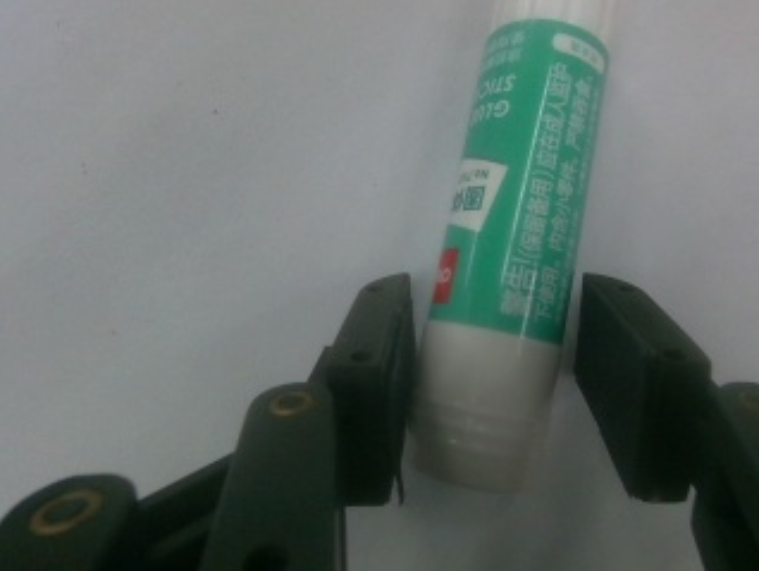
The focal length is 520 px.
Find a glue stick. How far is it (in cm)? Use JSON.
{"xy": [514, 271], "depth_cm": 7.7}
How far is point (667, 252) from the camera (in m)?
0.114
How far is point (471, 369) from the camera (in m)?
0.078
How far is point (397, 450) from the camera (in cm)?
7.6
